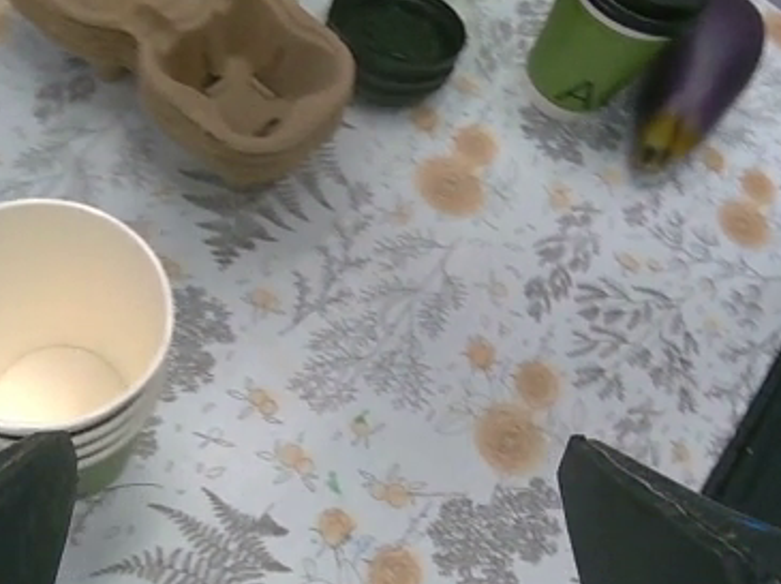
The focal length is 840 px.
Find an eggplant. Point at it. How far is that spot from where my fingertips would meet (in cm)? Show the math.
Where the fingertips would meet: at (317, 456), depth ~ 14.9 cm
Eggplant: at (700, 71), depth ~ 55.5 cm
Forward = object depth - fingertip depth = 55.5 - 14.9 = 40.6 cm
Right of the fingertips ~ 25.1 cm
Down from the fingertips ~ -20.6 cm
Distance = sqrt(forward**2 + right**2 + down**2) = sqrt(40.6**2 + 25.1**2 + (-20.6)**2) = 52.0 cm
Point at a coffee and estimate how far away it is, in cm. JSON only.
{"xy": [621, 7], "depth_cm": 48.9}
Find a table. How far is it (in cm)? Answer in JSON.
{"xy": [364, 349], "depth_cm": 48.4}
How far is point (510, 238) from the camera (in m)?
0.54
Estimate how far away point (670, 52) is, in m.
0.56
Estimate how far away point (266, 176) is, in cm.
46.6
